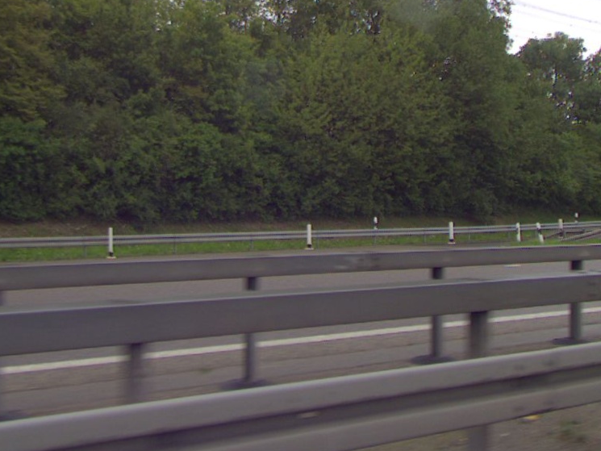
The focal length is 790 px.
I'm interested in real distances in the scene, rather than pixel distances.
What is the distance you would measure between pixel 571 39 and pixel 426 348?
2725 inches

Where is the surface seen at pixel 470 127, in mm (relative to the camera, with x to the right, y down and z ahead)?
(11076, -6271, 53484)

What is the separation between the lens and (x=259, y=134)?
39.7 m

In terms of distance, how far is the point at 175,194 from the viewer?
36.1 meters

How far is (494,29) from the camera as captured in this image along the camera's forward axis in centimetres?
4957

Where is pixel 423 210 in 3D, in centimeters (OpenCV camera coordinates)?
(757, -92, 5038)

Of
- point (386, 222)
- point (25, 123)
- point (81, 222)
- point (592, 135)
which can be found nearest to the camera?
point (25, 123)

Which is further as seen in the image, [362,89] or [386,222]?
[386,222]

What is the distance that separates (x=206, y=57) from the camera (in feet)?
132

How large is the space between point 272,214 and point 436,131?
34.5 feet

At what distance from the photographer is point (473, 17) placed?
50.6 metres

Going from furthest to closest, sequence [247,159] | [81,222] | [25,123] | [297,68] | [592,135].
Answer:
[592,135] → [297,68] → [247,159] → [81,222] → [25,123]

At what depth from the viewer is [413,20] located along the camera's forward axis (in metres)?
49.1

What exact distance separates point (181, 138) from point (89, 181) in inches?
185

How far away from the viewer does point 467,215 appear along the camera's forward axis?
5253 cm

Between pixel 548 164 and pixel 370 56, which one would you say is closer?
pixel 370 56

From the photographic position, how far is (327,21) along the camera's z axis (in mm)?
52306

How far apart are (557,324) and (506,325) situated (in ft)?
1.97

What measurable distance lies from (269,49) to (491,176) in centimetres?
1854

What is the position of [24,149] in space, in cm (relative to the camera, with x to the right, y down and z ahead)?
(-1098, -289, 3059)

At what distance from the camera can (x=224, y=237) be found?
119ft

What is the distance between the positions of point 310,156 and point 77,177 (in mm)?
13645

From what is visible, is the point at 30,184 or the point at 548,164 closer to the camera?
the point at 30,184
